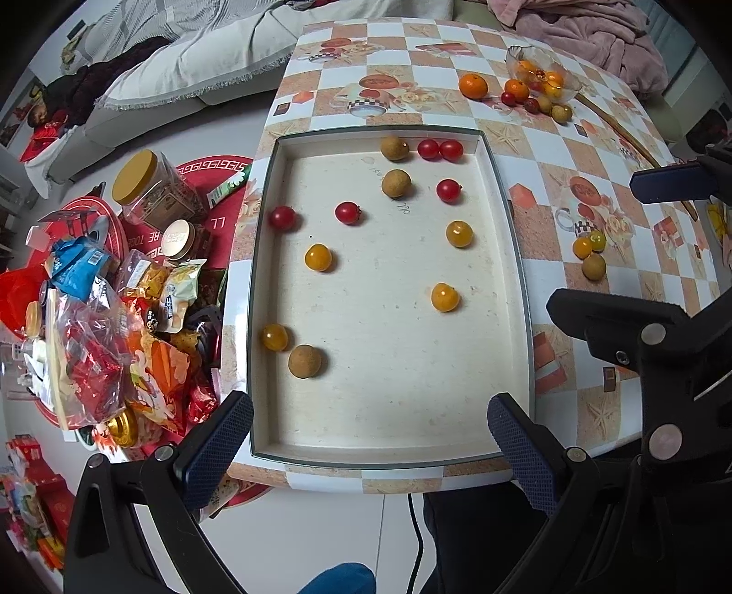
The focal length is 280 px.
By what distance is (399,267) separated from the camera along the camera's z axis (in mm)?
230

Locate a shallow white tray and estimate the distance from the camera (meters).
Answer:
[514, 258], 0.202 meters

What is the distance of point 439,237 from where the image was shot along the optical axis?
0.23 metres

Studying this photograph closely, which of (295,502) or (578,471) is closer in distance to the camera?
(578,471)

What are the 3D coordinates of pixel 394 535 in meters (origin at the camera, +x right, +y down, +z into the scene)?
(0.084, 0.727, 0.703)

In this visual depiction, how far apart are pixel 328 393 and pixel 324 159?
8.95 inches

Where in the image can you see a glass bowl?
(542, 76)

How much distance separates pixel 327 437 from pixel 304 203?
21.0cm

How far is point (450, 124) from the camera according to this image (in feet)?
0.88

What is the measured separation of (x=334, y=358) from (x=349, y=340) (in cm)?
1.9

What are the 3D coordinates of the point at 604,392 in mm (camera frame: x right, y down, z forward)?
(233, 79, 199)

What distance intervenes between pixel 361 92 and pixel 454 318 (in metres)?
0.31

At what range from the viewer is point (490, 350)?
8.41 inches

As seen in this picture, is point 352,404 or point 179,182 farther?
point 179,182

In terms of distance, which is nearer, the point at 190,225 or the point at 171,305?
the point at 171,305

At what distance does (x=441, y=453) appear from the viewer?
187 mm

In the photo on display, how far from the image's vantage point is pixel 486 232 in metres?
0.23

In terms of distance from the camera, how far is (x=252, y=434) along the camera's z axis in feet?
0.60

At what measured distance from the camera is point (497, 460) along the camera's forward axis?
0.20 m
